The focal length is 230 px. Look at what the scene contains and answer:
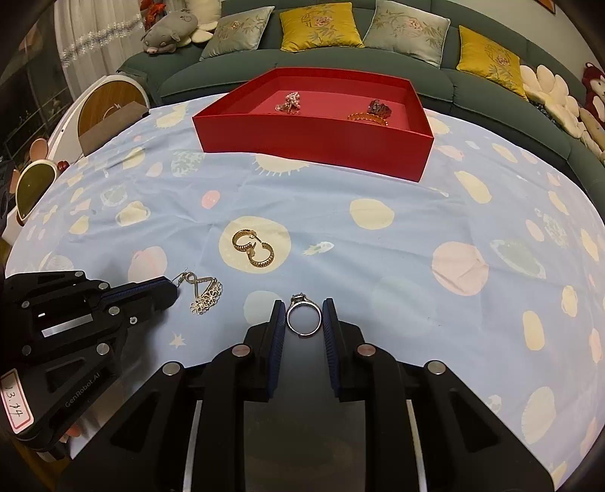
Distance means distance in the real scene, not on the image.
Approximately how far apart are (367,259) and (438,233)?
0.212ft

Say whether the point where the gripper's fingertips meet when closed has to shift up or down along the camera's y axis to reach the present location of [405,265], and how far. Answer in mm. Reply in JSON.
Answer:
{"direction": "up", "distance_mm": 23}

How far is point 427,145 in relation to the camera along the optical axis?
0.160 meters

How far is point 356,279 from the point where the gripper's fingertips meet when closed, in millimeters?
37

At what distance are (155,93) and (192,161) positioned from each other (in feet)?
4.070

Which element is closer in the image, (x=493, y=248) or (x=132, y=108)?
(x=493, y=248)

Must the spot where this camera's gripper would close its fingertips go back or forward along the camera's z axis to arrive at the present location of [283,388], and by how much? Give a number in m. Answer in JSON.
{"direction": "back", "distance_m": 0.024}

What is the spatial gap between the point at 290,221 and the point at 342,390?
0.126 meters

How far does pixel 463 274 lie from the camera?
0.135 meters

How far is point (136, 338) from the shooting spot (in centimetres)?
12.0

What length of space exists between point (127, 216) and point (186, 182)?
2.94 inches

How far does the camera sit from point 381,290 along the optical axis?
13.4 centimetres

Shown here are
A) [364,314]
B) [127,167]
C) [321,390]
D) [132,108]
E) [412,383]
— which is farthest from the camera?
[132,108]

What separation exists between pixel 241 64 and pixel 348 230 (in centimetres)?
105.2

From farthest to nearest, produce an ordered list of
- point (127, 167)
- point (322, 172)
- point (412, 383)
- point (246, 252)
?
point (127, 167)
point (322, 172)
point (246, 252)
point (412, 383)

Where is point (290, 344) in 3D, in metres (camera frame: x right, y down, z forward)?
(-0.007, 0.054, 0.119)

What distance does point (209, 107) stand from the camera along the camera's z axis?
0.222m

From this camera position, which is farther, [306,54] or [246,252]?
[306,54]

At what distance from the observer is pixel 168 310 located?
133 mm

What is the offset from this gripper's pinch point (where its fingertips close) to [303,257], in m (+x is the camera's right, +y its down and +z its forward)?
(-0.001, -0.028, 0.023)

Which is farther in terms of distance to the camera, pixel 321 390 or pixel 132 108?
pixel 132 108

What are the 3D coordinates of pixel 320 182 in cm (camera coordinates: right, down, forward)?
(1.5, -5.4, 19.4)

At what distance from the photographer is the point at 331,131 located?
0.182 meters

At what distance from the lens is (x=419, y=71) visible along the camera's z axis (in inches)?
24.36

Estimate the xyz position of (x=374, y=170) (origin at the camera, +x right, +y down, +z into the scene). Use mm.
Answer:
(66, -70, 200)

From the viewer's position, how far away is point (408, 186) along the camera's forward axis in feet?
0.616

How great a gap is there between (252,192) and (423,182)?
0.156 metres
